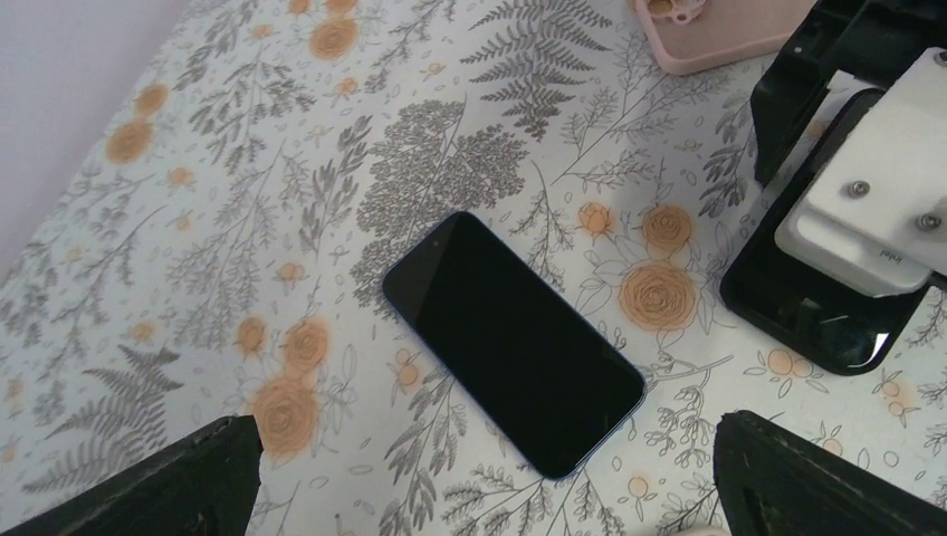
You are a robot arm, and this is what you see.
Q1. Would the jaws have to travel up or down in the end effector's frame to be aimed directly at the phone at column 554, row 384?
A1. Move down.

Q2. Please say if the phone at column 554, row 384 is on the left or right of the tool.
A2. Confirmed: right.

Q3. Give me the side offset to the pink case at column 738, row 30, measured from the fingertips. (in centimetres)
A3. Approximately 16.0 centimetres right.

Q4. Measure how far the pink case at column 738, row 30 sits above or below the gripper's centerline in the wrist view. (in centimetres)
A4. Shift 7.9 centimetres up to line up.

